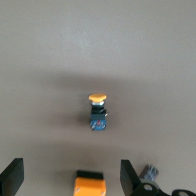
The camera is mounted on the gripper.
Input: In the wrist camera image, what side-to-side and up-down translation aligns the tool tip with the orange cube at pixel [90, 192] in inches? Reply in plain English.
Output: Jog 1.0 inches to the right and 6.8 inches down.
